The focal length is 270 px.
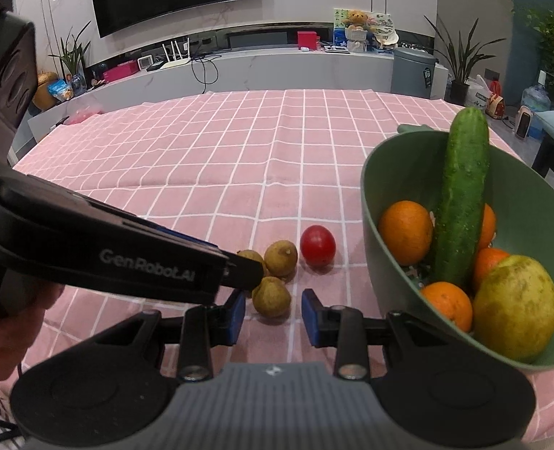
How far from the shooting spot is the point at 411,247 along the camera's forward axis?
168 mm

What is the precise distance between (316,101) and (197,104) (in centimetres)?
22.9

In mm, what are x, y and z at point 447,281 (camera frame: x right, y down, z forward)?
(114, 37, 152)

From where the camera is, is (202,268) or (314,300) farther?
(314,300)

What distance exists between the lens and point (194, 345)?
2.73 inches

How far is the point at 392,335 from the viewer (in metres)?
0.08

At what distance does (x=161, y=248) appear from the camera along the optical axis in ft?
0.25

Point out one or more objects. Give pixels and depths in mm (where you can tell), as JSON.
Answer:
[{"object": "grey bin", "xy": [412, 73], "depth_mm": 1164}, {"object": "cucumber", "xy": [462, 201], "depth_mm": 150}, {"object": "yellow-green fruit", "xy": [516, 309]}, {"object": "red tomato", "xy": [318, 246], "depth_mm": 188}, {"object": "pink checked cloth", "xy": [242, 150], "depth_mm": 333}, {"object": "green bowl", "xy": [372, 190]}]

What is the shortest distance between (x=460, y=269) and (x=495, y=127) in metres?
2.05

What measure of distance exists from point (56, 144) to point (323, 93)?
0.64 m

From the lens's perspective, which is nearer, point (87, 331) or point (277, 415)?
point (277, 415)

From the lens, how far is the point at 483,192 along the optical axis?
147mm

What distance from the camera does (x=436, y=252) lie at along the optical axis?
161mm

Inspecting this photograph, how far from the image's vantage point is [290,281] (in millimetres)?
193

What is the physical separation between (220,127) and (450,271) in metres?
0.36

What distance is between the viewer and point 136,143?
1.273 feet

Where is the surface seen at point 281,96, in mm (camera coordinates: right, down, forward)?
(9, -244, 473)

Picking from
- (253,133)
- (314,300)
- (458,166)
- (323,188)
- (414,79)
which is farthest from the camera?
(414,79)
